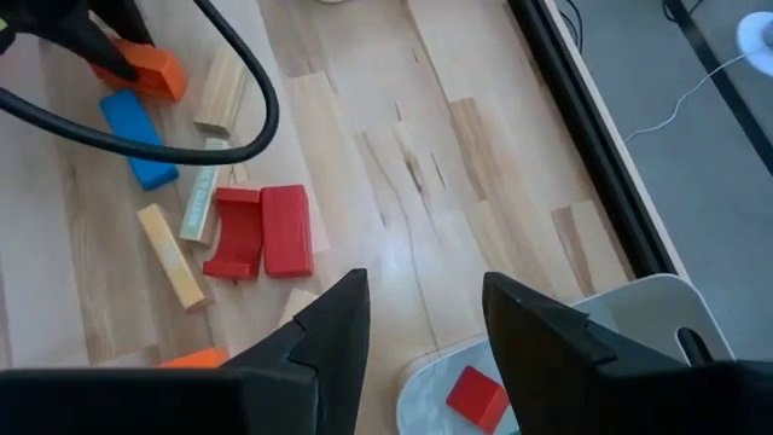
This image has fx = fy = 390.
Q1. The gripper tips — how far from the blue block at (125, 114)?
A1. 11.7 in

Q2. In image space from the wrist cam, does the gripper go up or down toward the red block at (476, 399)?
A2. down

Q3. Is the red block at (476, 399) right of the gripper or left of it?
A3. right

Q4. distance from camera to the red block at (476, 399)?
A4. 10.5 in

